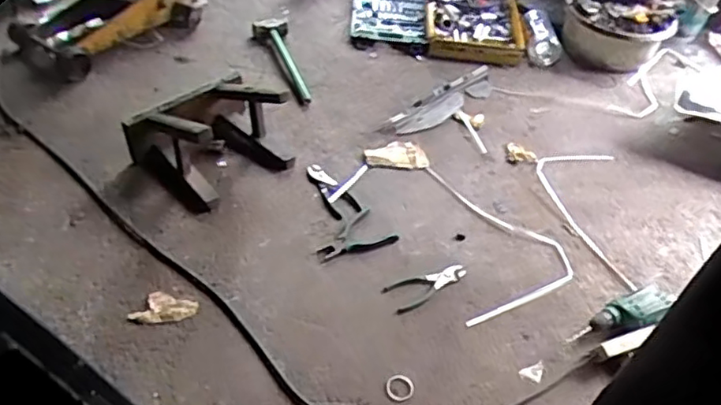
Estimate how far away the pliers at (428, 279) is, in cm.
138.8
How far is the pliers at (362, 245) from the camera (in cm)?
149.7
